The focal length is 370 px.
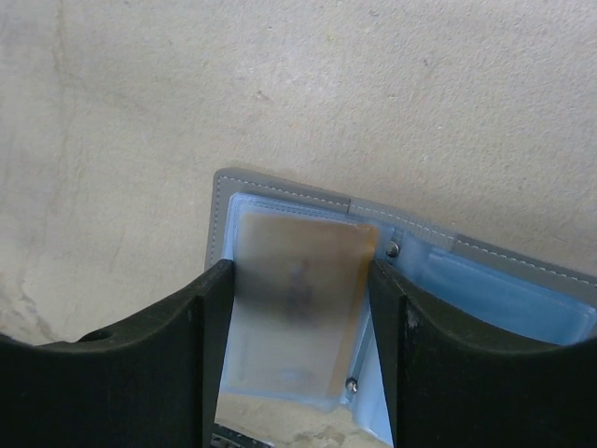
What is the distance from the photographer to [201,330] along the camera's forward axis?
3.89 inches

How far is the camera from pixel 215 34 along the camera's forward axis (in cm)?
14.2

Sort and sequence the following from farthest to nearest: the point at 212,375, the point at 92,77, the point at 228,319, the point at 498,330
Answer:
the point at 92,77 → the point at 228,319 → the point at 212,375 → the point at 498,330

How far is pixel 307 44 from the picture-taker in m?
0.134

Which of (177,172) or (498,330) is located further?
(177,172)

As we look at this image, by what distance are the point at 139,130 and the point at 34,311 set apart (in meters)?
0.151

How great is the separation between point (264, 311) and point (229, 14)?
0.384 ft

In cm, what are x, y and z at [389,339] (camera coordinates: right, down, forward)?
(2.6, 3.4, 11.3)

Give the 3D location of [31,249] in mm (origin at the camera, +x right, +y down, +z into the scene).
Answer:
(-160, 12, 212)

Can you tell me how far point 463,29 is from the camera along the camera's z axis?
0.390 feet

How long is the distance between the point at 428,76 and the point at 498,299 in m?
0.084

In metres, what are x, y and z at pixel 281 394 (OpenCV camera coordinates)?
(-0.011, 0.077, 0.169)

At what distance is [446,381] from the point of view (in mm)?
68

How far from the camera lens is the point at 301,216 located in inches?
5.57

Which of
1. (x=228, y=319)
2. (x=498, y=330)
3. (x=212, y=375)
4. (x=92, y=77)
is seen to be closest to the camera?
(x=498, y=330)

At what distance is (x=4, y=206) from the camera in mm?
207

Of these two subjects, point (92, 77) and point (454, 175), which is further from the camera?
point (92, 77)

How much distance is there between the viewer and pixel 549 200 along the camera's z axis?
0.418 ft

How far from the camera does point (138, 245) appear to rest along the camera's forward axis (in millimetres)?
187

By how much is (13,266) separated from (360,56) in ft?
0.767

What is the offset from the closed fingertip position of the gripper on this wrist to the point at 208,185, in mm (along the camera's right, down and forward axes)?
(-42, -35, 15)

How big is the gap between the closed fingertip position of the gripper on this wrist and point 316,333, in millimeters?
30

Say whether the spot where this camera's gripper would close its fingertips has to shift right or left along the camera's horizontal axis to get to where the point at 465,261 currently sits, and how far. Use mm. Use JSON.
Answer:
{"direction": "right", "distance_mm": 61}

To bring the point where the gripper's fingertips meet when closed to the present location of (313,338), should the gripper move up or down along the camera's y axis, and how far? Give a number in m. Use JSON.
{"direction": "down", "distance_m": 0.031}

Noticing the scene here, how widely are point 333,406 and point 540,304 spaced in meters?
0.102

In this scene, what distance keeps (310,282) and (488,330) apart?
79 mm

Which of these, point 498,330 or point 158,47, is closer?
point 498,330
